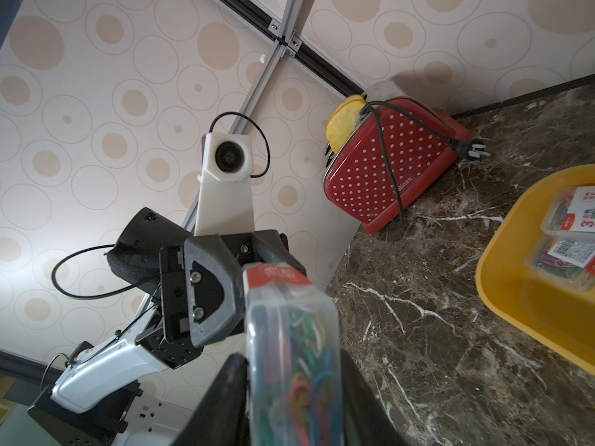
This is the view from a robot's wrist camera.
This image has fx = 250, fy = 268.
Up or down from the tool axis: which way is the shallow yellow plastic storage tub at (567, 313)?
Down.
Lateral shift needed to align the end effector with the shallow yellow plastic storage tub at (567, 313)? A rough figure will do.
Right 29 cm.
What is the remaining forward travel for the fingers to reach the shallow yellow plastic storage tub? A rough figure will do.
13 cm.
